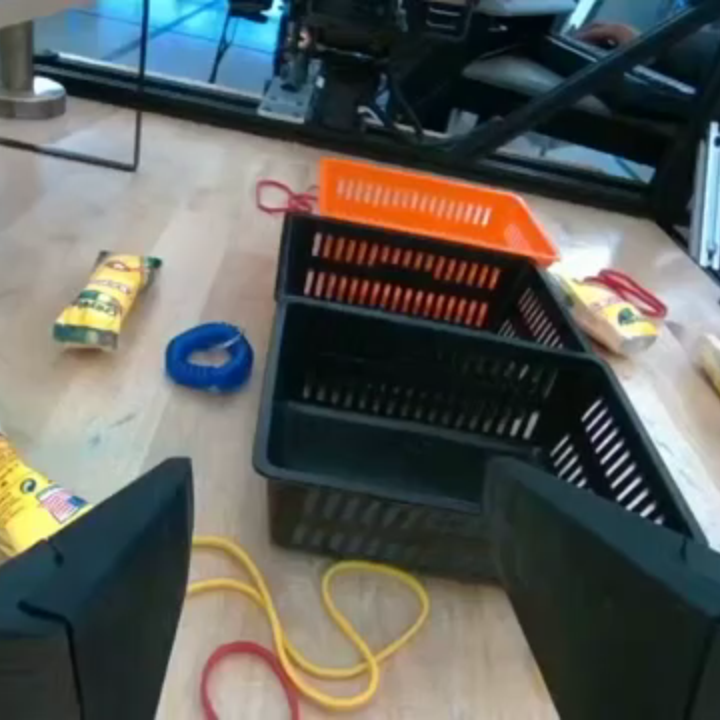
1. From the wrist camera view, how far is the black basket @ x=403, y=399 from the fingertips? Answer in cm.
Approx. 20.7 cm.
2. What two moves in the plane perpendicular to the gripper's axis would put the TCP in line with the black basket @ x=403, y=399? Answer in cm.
Right by 4.9 cm, down by 6.5 cm.
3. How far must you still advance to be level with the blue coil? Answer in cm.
Approx. 23.8 cm.
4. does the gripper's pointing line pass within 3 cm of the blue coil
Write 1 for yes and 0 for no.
0
